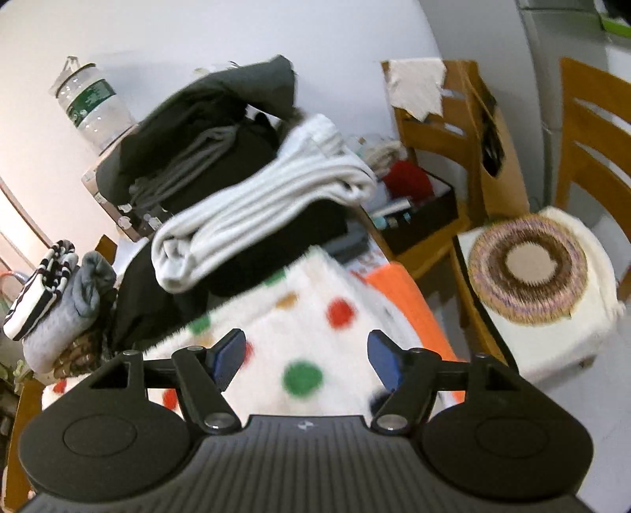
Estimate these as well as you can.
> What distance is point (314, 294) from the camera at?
33.2 centimeters
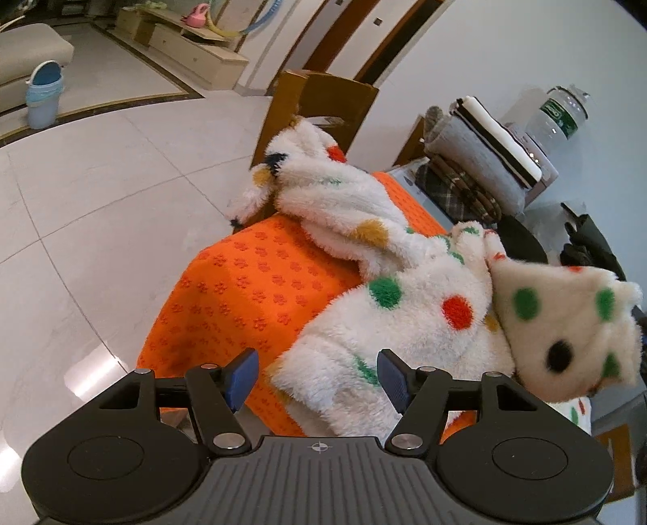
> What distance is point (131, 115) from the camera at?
142.0 centimeters
